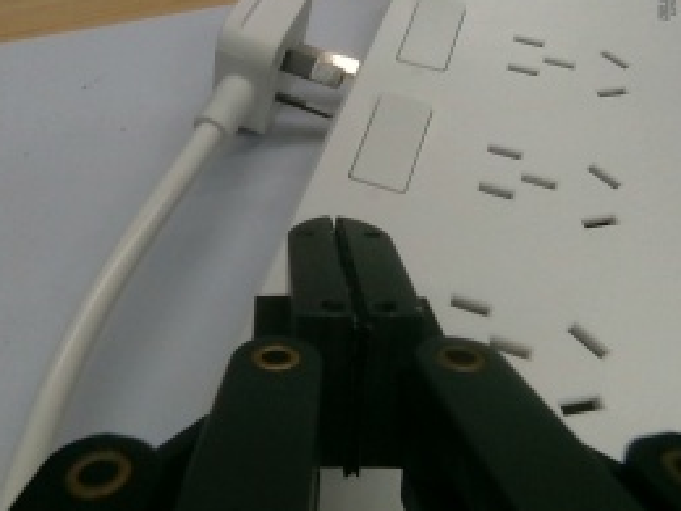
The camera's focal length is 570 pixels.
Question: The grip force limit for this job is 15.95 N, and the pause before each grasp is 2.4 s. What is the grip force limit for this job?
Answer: The grip force limit for this job is 15.95 N.

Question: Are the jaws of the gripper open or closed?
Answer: Closed

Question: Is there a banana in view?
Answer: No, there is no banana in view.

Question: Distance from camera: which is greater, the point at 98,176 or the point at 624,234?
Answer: The more distant is the point at 98,176.

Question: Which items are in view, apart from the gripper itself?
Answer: Power strip, plug with cable

